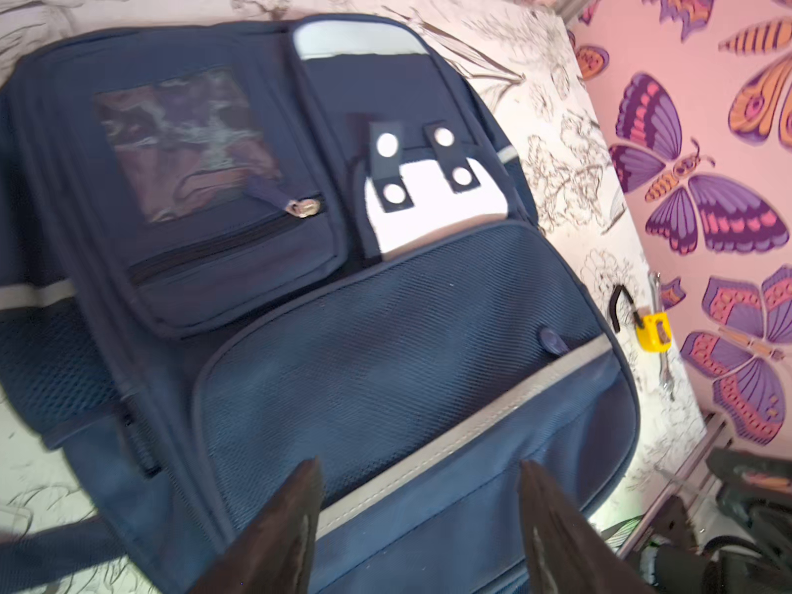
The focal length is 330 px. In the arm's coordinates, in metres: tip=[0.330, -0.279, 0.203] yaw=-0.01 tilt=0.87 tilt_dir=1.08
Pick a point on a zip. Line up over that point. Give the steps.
Zip: pixel (300, 209)
Spot straight below the gripper: (329, 443)
Offset right in the picture ≈ -0.022 m
Offset up in the picture ≈ 0.127 m
Picture right, in the arm's axes = (cos(yaw), sin(yaw)) = (cos(-0.01), sin(-0.01)) = (1.000, -0.010)
Picture up, in the arm's axes = (-sin(yaw), cos(yaw)) = (0.010, 1.000)
Move = offset right * picture right + offset up * picture up = -0.022 * (1.000, -0.010) + 0.127 * (0.010, 1.000) = (-0.021, 0.127) m
New position = tip + move = (0.330, -0.279) + (-0.021, 0.127) = (0.309, -0.152) m
Length of the move = sqrt((-0.021)^2 + 0.127^2) = 0.129 m
Lined up before the move (within 0.02 m)? 0.129 >= 0.02, so no
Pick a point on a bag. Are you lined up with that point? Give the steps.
Bag: pixel (267, 188)
Spot straight below the gripper: (329, 443)
Offset right in the picture ≈ -0.041 m
Offset up in the picture ≈ 0.138 m
Picture right, in the arm's axes = (cos(yaw), sin(yaw)) = (cos(-0.01), sin(-0.01)) = (1.000, -0.010)
Picture up, in the arm's axes = (-sin(yaw), cos(yaw)) = (0.010, 1.000)
Move = offset right * picture right + offset up * picture up = -0.041 * (1.000, -0.010) + 0.138 * (0.010, 1.000) = (-0.040, 0.138) m
New position = tip + move = (0.330, -0.279) + (-0.040, 0.138) = (0.290, -0.141) m
Length of the move = sqrt((-0.040)^2 + 0.138^2) = 0.144 m
Lined up (within 0.02 m)? 0.144 >= 0.02, so no
